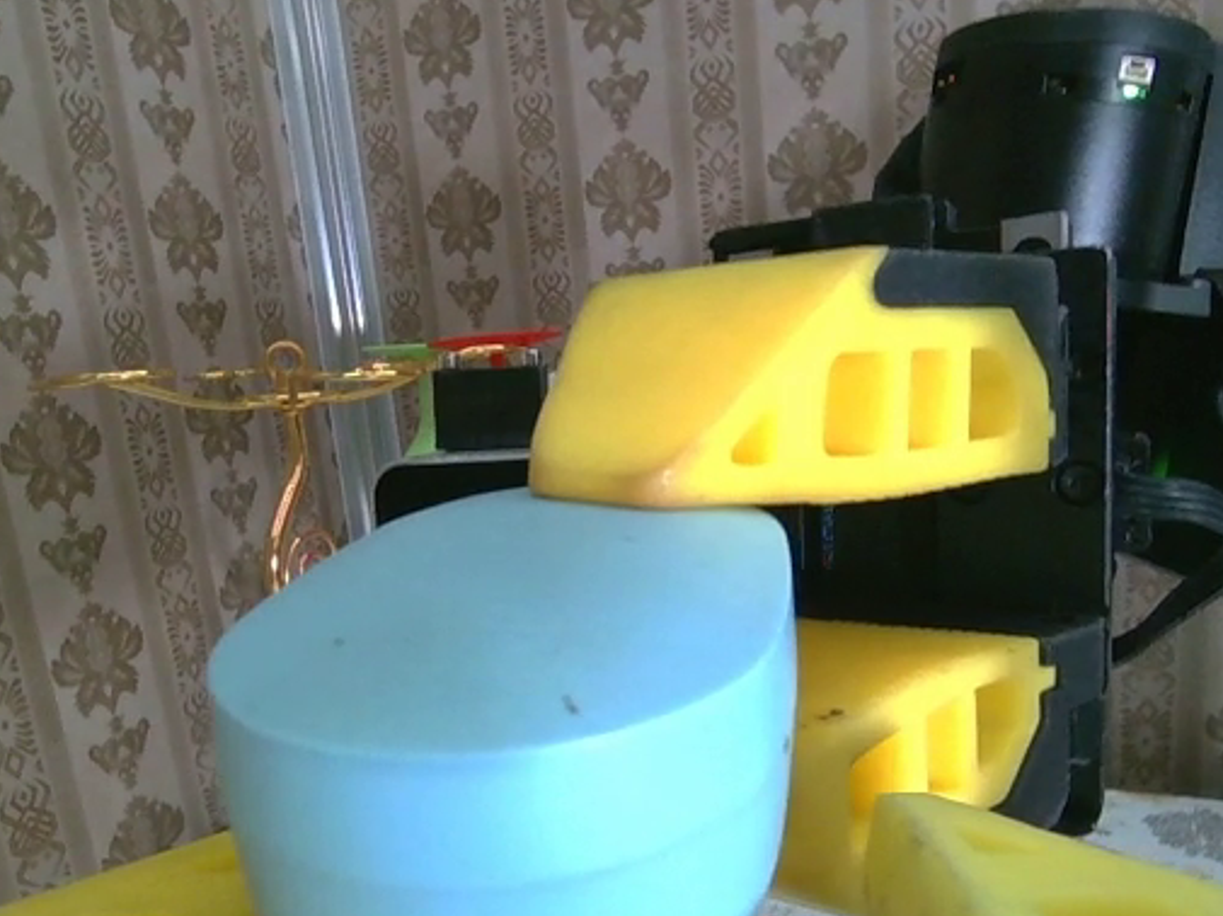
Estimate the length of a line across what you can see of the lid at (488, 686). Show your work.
Real size ≈ 3.5 cm
Edges: (215, 705), (793, 666)
Size in pixels = √((793 − 215)² + (705 − 666)²) = 579 px
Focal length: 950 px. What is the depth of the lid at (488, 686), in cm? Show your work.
Distance = focal length × real size ÷ size in pixels = 950 × 3.5 ÷ 579 = 5.7 cm
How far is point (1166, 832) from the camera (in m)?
0.572
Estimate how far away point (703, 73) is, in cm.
67.7
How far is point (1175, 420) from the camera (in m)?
0.217
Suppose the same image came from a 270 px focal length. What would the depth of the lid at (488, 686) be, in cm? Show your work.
Distance = focal length × real size ÷ size in pixels = 270 × 3.5 ÷ 579 = 1.6 cm
